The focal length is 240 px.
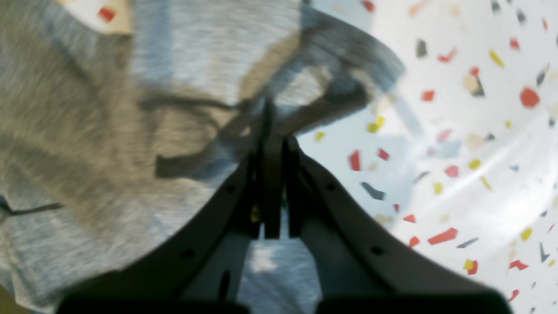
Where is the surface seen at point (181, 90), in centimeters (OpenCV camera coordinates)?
(-5.7, -3.9, 14.0)

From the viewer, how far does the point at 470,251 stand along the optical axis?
18.2cm

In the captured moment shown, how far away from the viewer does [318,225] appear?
0.261 feet

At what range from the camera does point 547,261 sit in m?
0.19

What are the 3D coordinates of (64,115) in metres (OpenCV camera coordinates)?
(-0.132, -0.026, 0.145)

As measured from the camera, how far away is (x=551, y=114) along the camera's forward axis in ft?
0.49

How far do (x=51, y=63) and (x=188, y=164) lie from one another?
3.86 inches

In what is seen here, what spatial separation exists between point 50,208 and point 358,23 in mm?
226

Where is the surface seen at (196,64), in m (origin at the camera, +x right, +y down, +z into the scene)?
(-0.048, -0.053, 0.137)

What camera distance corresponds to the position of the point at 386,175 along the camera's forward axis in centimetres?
16.2

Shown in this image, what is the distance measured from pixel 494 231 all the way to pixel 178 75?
0.24m

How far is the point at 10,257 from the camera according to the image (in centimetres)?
16.5

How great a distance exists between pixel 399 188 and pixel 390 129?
4.2cm

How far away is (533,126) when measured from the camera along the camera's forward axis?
0.503 ft

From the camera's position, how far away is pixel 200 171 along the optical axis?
151mm

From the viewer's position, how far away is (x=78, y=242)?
0.16m

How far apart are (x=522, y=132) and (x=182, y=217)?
23.0cm

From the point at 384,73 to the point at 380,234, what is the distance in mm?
112
